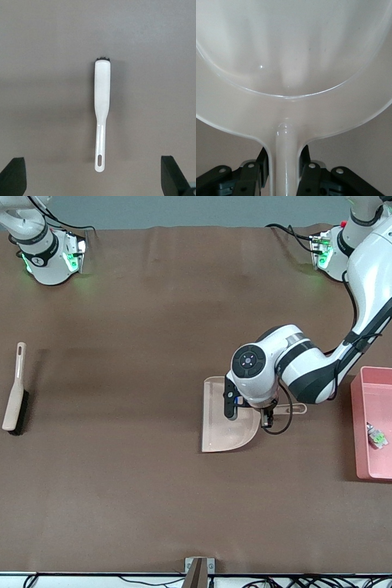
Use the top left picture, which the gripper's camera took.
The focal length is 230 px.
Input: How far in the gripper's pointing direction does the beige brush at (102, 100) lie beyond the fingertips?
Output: Around 40.6 centimetres to go.
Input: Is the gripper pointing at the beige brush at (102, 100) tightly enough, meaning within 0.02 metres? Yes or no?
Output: No
